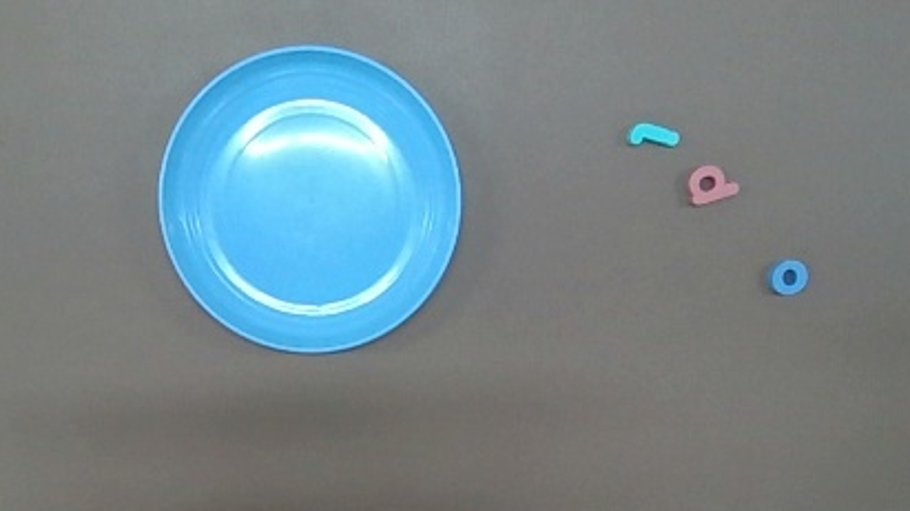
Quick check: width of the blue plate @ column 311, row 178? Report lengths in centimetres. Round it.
20
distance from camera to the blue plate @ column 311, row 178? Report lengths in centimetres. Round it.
58
